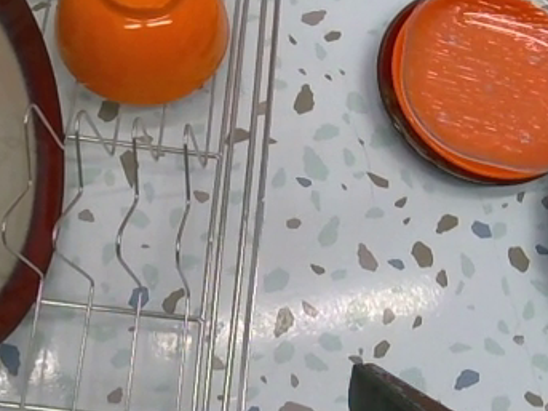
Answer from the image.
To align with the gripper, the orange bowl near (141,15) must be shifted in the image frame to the right.
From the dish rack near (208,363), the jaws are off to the left as seen in the photo.
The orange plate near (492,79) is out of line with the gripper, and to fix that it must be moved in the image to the left.
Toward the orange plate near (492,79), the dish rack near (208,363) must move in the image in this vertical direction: up.
